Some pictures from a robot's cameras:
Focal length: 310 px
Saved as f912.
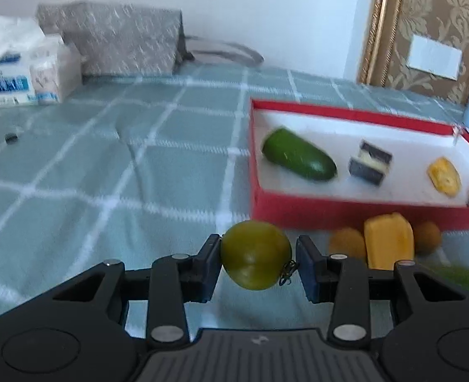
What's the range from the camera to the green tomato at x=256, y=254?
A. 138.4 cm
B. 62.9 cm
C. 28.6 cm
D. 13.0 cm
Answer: D
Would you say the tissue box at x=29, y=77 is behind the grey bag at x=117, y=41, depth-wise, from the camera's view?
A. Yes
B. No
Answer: B
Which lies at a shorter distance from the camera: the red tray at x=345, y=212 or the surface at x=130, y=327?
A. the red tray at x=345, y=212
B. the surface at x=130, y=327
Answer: B
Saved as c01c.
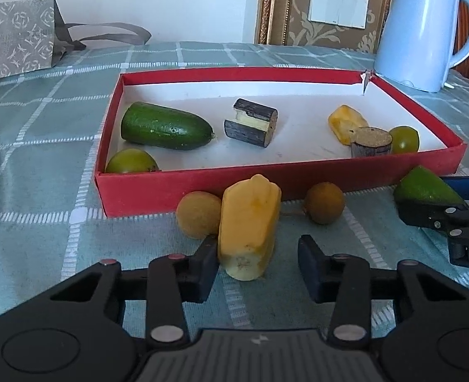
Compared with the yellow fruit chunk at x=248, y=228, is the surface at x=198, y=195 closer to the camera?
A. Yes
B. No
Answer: B
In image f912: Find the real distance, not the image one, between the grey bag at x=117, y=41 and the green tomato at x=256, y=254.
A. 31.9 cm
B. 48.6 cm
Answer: B
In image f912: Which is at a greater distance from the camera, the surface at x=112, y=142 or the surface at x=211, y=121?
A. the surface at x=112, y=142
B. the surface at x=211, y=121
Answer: B
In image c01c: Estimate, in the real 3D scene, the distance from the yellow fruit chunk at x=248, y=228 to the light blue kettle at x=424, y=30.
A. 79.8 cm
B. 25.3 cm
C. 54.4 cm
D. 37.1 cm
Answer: C
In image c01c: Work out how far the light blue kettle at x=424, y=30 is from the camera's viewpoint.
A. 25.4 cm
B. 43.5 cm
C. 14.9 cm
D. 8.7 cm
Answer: B
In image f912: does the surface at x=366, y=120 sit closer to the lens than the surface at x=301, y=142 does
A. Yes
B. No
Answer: B
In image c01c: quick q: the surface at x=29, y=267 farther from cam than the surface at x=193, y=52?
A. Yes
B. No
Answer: B
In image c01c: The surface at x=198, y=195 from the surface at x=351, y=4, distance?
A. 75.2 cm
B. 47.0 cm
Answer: A
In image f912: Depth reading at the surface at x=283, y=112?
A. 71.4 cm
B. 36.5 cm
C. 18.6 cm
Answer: B
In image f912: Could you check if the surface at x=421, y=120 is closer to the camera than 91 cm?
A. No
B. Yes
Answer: B
